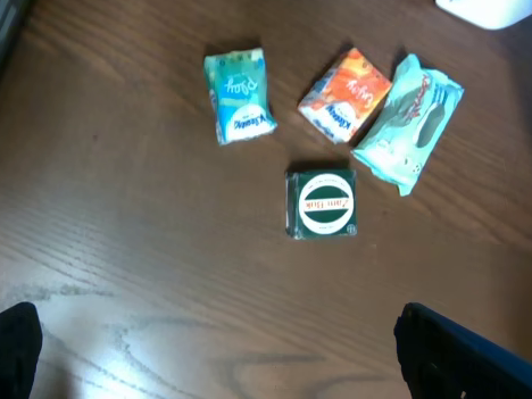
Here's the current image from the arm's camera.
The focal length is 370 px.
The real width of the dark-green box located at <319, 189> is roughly 6 cm.
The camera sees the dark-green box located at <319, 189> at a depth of 34 cm.
